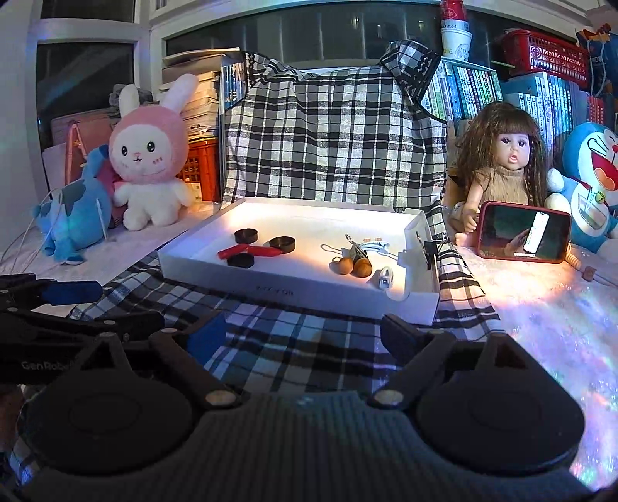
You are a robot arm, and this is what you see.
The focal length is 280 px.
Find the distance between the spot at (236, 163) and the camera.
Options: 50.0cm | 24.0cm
50.0cm
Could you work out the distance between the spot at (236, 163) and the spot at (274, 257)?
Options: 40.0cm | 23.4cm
23.4cm
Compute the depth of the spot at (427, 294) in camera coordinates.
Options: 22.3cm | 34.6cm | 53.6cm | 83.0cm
22.3cm
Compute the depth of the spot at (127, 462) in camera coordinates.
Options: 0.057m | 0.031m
0.031m
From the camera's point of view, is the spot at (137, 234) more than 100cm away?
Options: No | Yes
No
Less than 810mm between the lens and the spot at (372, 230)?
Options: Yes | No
Yes
